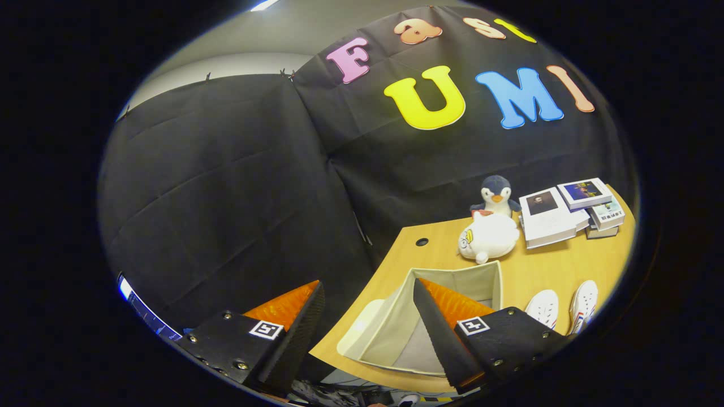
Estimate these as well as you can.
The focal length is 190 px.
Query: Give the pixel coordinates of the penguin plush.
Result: <496, 196>
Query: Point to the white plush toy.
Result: <489, 237>
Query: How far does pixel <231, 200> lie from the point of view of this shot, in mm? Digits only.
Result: 576
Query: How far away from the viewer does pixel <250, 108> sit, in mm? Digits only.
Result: 619
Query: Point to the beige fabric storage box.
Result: <481, 282>
